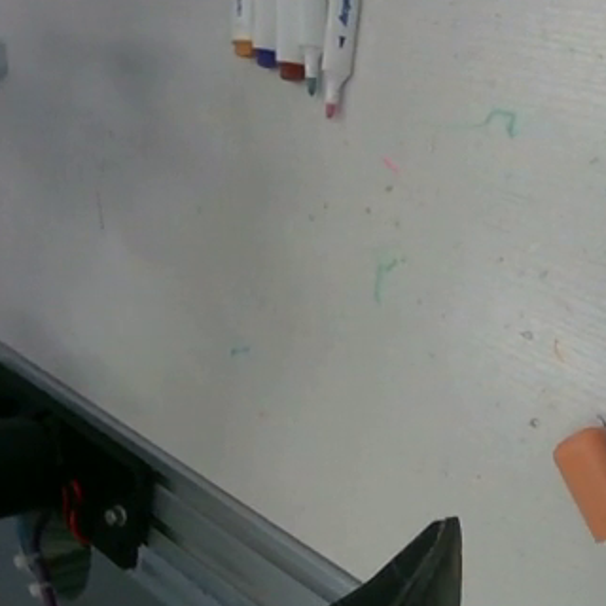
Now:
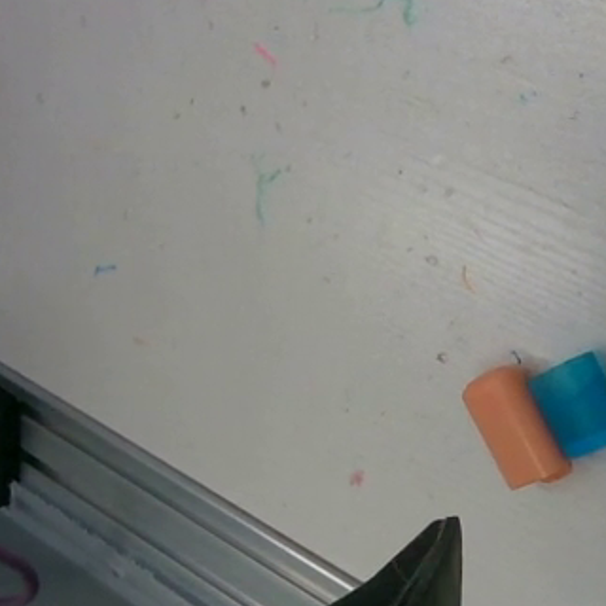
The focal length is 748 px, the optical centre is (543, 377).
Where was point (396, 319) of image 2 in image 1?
[494, 388]
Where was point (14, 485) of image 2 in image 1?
[142, 548]
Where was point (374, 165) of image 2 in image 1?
[478, 254]
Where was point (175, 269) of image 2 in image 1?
[300, 349]
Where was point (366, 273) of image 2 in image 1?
[468, 348]
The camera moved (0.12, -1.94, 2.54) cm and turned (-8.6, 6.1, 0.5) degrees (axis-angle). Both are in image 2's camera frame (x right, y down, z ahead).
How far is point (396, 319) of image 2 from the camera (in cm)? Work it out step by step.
Match in image 1: (494, 388)
Lens distortion: small
Corrected for the turn = (494, 388) rotated by (8.6, -6.1, -0.5) degrees = (412, 275)
Shift in y = 275 - 319 = -44 px
Pixels from centre = 275 - 377 = -102 px
Depth = (focal length * move down - pixels from centre * move ahead) / shift = (748 * (-1.94) - (-102) * 2.54) / (-44) = (-1451.12 - (-259.08)) / (-44) = -1192.04 / (-44) = 27.1 cm
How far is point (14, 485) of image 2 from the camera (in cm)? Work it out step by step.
Match in image 1: (142, 548)
Lens distortion: too large to triangulate
Depth ~ 41.5 cm
